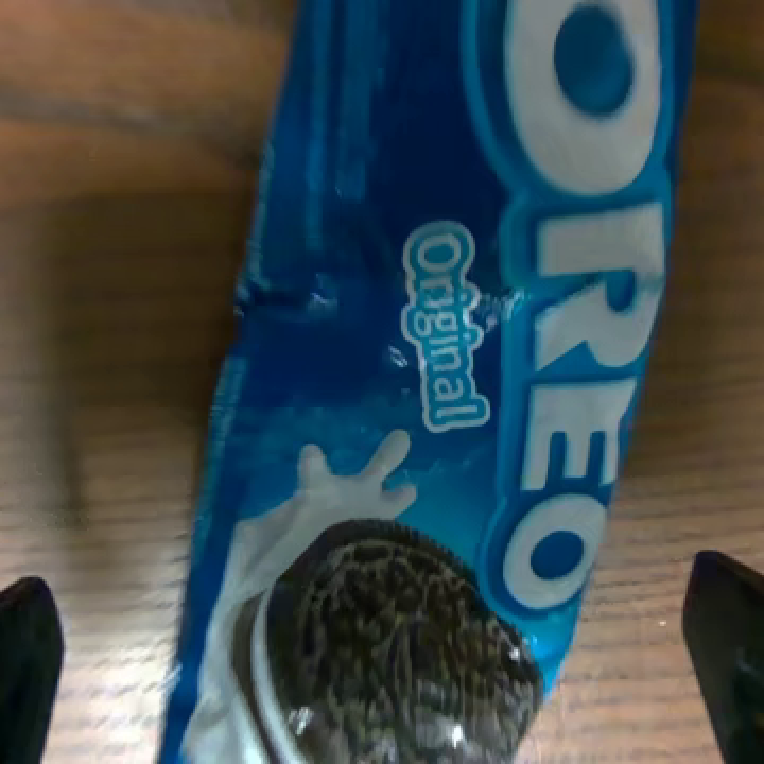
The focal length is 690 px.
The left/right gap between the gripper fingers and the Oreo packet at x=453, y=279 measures 0.01 m to the right.
